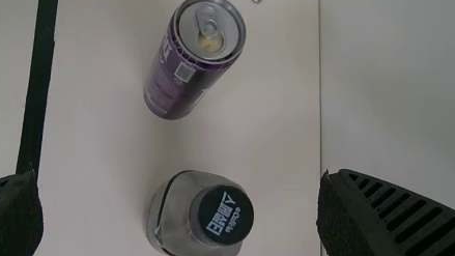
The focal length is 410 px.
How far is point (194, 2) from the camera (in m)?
0.293
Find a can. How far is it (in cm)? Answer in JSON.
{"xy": [202, 44], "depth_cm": 29.0}
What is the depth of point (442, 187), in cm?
31.1
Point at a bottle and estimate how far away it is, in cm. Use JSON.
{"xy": [200, 220], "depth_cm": 25.3}
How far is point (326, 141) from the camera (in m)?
0.466
